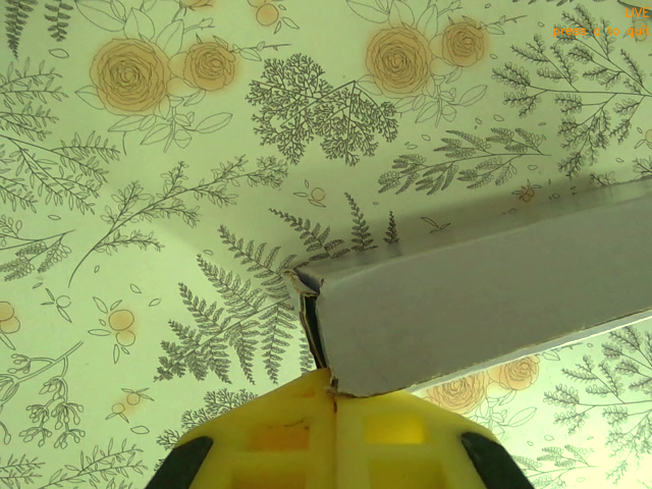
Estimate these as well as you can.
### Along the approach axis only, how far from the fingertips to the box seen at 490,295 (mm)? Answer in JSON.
{"value_mm": 8}

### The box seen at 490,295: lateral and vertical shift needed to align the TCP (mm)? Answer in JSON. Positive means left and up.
{"left_mm": -35, "up_mm": 22}

